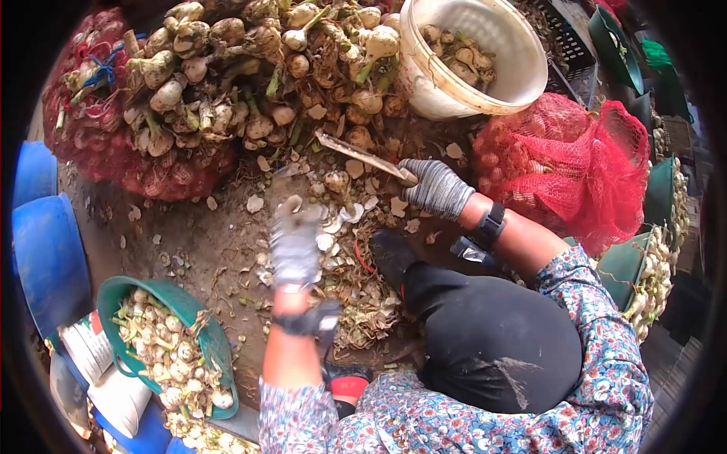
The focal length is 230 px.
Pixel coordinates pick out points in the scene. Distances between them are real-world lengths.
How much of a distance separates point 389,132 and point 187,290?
684 mm

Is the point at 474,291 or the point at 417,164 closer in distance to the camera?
the point at 474,291

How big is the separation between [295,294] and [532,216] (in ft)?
1.490

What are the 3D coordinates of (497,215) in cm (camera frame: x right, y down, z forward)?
(18.2, -2.2, 28.3)

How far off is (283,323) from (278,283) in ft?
0.183

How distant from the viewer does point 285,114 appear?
1.231ft

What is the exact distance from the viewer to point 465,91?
252mm

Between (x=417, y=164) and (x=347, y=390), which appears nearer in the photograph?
(x=417, y=164)

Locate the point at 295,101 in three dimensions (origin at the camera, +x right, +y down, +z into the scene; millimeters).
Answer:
(-137, -255, 391)

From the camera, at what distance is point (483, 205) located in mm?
298

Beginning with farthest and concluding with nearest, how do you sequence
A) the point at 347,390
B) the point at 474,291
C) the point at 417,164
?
the point at 347,390 > the point at 417,164 > the point at 474,291

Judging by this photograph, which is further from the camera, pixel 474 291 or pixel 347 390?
pixel 347 390

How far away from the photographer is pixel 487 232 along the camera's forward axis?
0.960 feet

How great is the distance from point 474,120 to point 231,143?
557 mm

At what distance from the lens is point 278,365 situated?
26.6cm

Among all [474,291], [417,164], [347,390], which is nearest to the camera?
[474,291]

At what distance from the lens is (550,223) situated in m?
0.356

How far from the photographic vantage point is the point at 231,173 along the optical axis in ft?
1.486

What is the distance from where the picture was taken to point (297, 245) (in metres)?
0.308

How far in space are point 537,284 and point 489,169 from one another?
21.6cm

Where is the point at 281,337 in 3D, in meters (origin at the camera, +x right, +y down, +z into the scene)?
(-0.112, 0.144, 0.277)

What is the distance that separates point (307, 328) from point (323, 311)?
3.4 centimetres

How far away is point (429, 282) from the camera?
363mm
